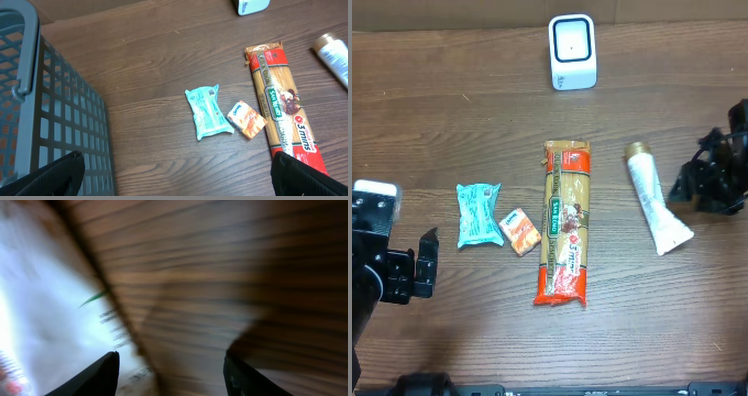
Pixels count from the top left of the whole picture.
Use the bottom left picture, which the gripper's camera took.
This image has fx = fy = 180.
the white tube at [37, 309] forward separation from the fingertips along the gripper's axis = 3.6 cm
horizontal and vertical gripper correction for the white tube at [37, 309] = Left: 9.5 cm and up: 1.2 cm
